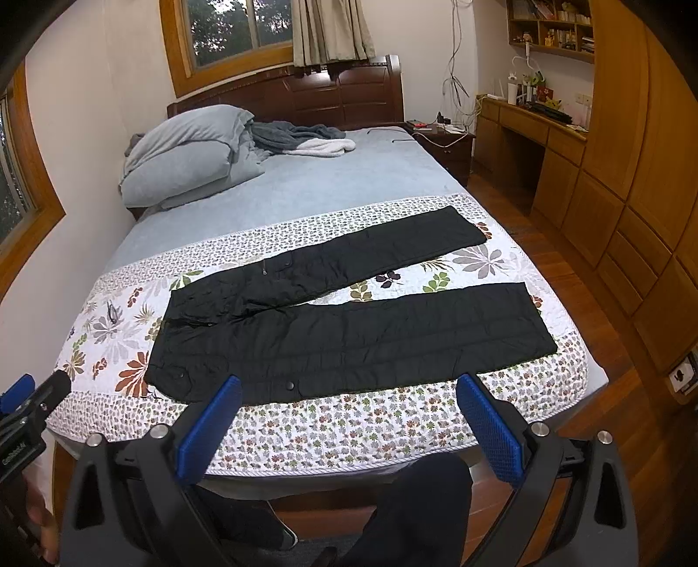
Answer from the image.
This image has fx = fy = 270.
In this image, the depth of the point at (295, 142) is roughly 143.5 centimeters.
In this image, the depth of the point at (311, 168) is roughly 126.8 centimeters.
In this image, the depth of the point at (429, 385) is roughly 45.8 centimeters.
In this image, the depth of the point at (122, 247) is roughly 106.5 centimeters.
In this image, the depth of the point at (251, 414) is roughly 46.0 centimeters.
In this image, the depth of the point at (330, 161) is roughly 130.3 centimeters.
